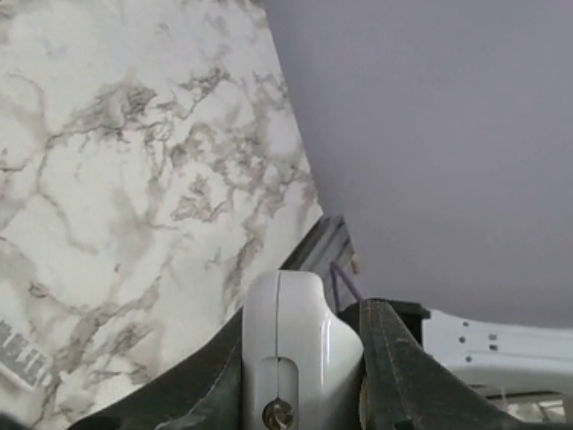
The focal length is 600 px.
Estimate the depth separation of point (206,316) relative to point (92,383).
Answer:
Close to 12.8 centimetres.
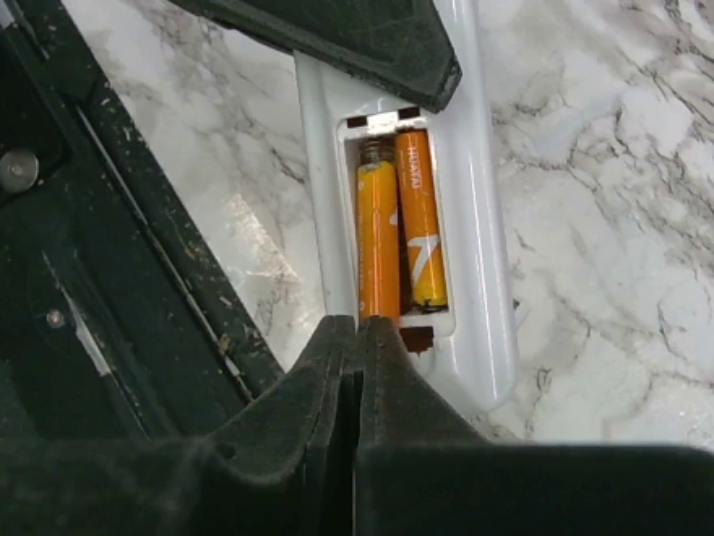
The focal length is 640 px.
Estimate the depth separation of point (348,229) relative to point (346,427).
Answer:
Close to 7.8 centimetres.
